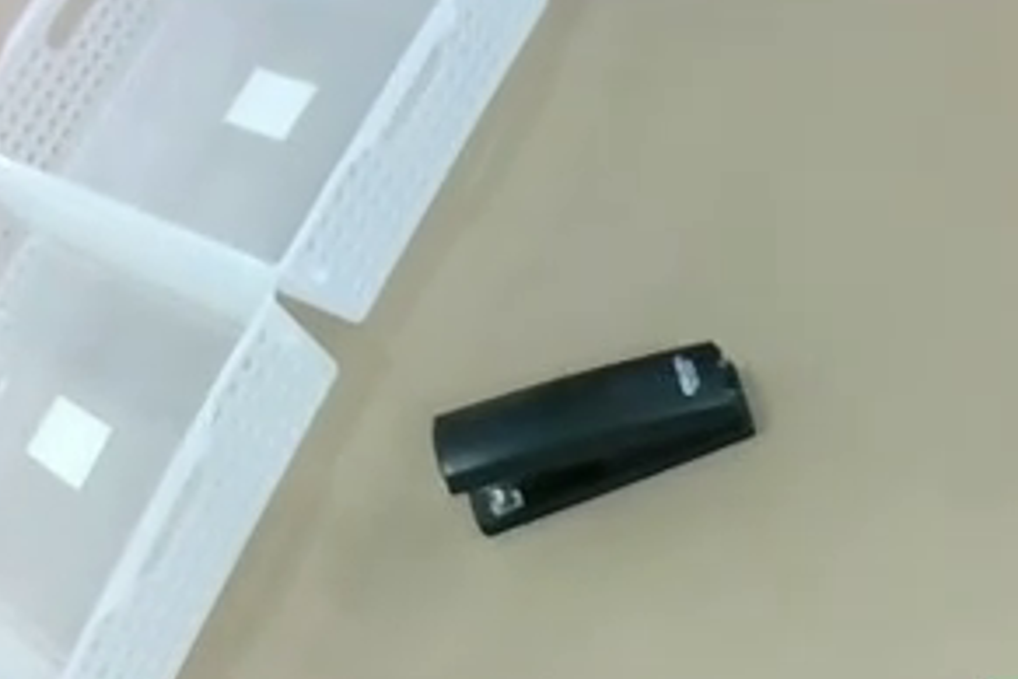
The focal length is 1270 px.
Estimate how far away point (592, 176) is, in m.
0.56
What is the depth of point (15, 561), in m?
0.60
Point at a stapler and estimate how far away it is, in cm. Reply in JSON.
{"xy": [589, 439], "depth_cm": 46.4}
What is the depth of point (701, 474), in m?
0.49
